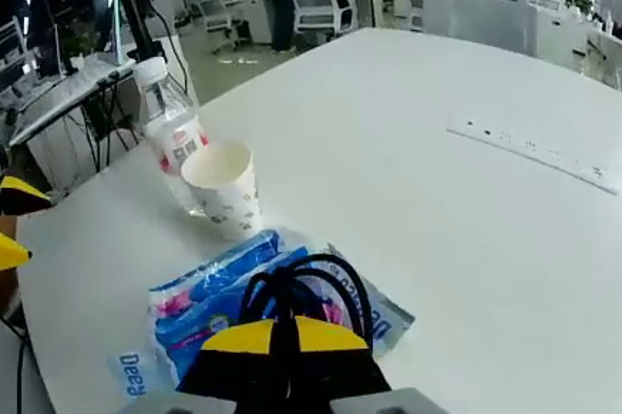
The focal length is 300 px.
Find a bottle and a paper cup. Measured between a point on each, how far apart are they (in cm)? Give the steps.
Bottle: at (168, 121), depth: about 26.3 cm
Paper cup: at (219, 172), depth: about 28.0 cm
Gap across the image: about 6.7 cm
Depth gap = 28.0 - 26.3 = 1.7 cm
Distance = sqrt(gap across the image^2 + depth gap^2) = sqrt(6.7^2 + 1.7^2) = 6.9 cm
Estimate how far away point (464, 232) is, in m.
0.245
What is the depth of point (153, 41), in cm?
57.1
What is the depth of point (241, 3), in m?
3.896
